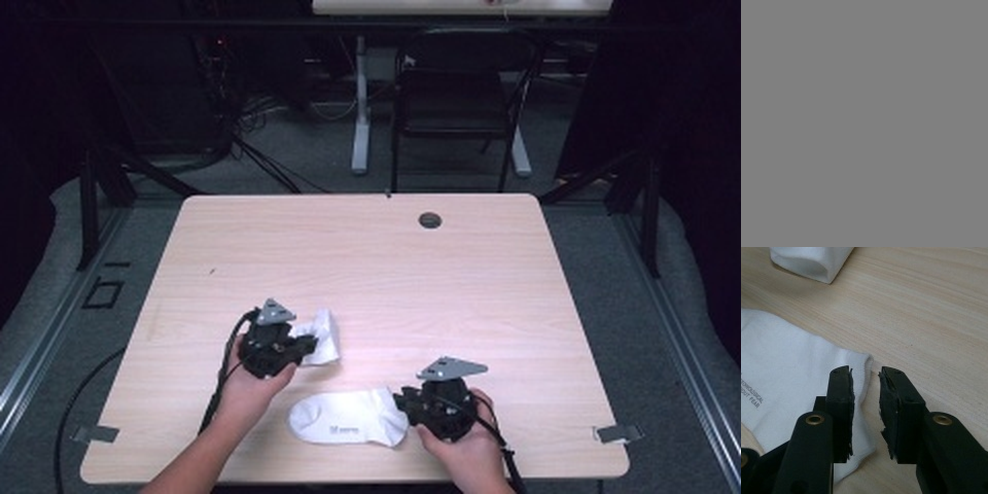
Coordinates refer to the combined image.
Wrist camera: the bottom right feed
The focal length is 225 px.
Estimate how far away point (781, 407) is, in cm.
14.8
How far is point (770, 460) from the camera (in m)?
0.062
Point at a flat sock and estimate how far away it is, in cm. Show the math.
Location: (767, 386)
Edge pixels: (760, 446), (809, 333)
Size in the image = √((809 - 760)² + (446 - 333)²) = 123 px
True size ≈ 8.5 cm
Depth = focal length × true size / size in the image = 225 × 8.5 / 123 = 15.5 cm
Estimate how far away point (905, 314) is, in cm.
16.8
